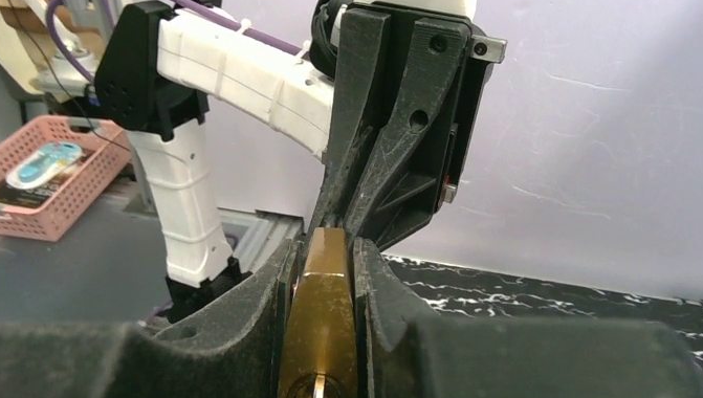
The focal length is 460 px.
### The spot at (x=612, y=261) is how far from the camera?
I'd estimate 78.1 centimeters.

### The spot at (x=688, y=253) is how far from the camera?
I'd estimate 74.3 centimeters.

### The spot at (x=671, y=13) is how far from the camera?
I'd estimate 56.8 centimeters.

### The spot at (x=172, y=148) is how far from the camera?
I'd estimate 43.8 centimeters.

### The spot at (x=633, y=34) is how far from the camera?
I'd estimate 59.0 centimeters.

### The spot at (x=277, y=222) is how far from the camera?
I'd estimate 87.7 centimeters.

### So how far away from us is the spot at (x=649, y=233) in this picture?
The depth is 73.8 centimeters.

### I want to know how far the spot at (x=633, y=34) is from the spot at (x=688, y=253).
Just about 39.0 centimeters.

